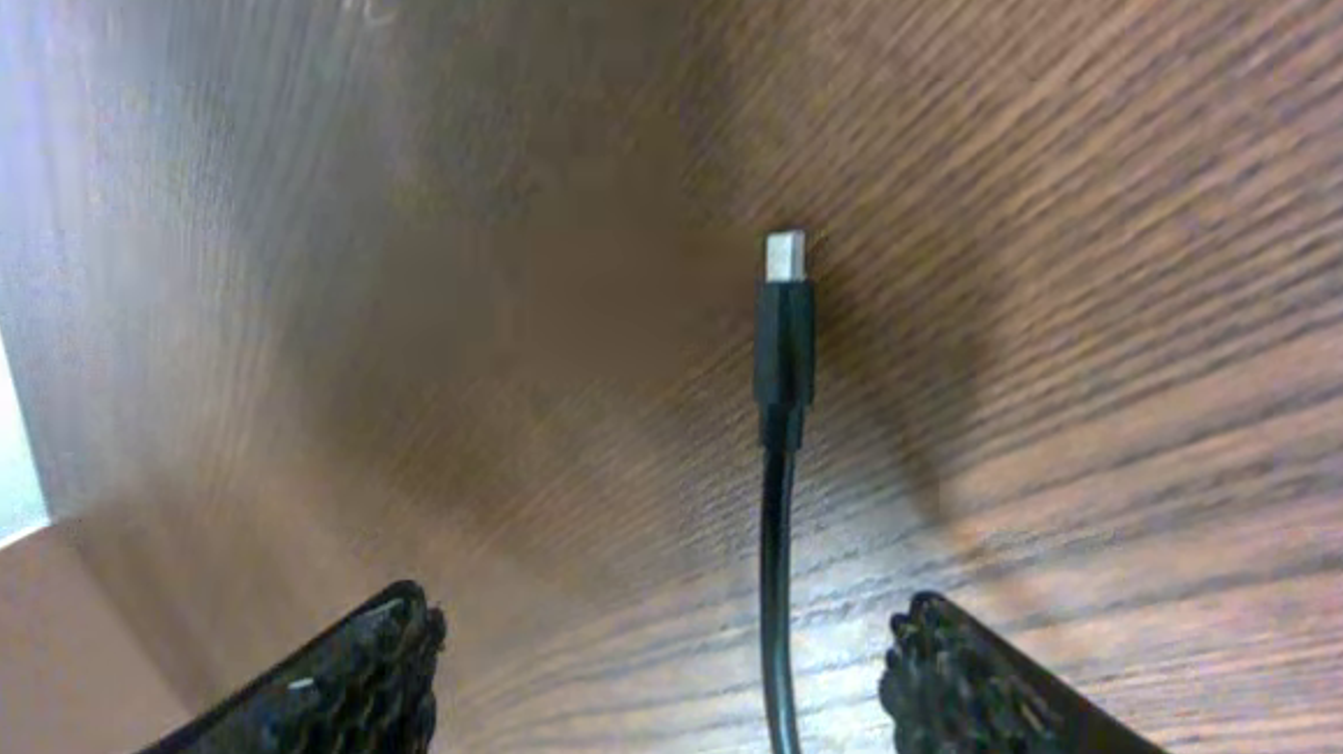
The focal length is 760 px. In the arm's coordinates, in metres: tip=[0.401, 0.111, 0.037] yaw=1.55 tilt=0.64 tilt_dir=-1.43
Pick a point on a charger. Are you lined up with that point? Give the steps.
Charger: pixel (775, 511)
Spot straight below the gripper: (835, 445)
Gap right in the picture: about -0.005 m
Gap up in the picture: about -0.011 m
Picture right, in the arm's axes = (cos(yaw), sin(yaw)) = (cos(1.55), sin(1.55)) = (0.021, 1.000)
Picture up, in the arm's axes = (-sin(yaw), cos(yaw)) = (-1.000, 0.021)
Move = gap right * picture right + gap up * picture up = -0.005 * (0.021, 1.000) + (-0.011) * (-1.000, 0.021) = (0.011, -0.005) m
Goal = tip + move = (0.401, 0.111) + (0.011, -0.005) = (0.412, 0.106) m
Distance to move = sqrt(0.011^2 + (-0.005)^2) = 0.012 m
Lined up (within 0.02 m)? 0.012 < 0.02, so yes
